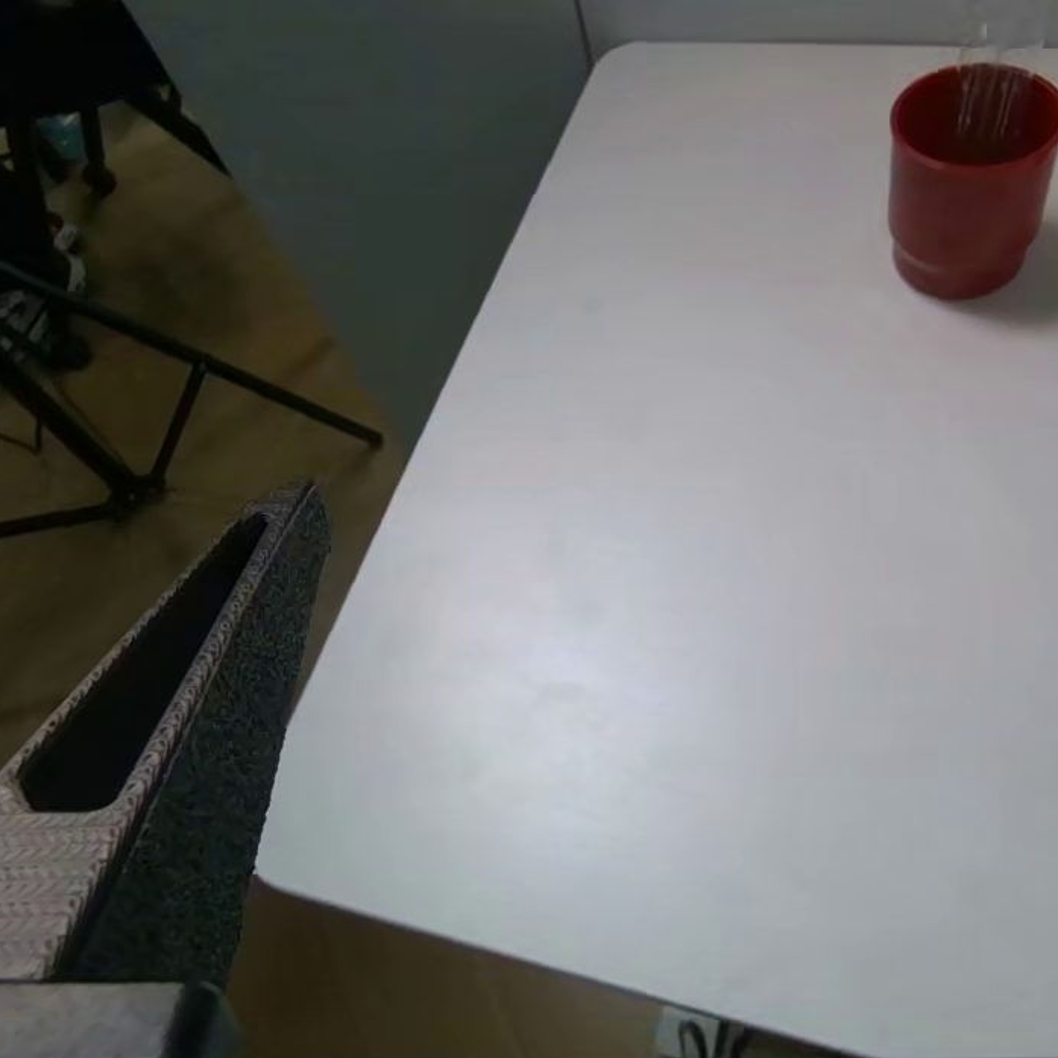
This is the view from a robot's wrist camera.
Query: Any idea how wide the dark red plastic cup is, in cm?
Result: The dark red plastic cup is approximately 7.7 cm in width.
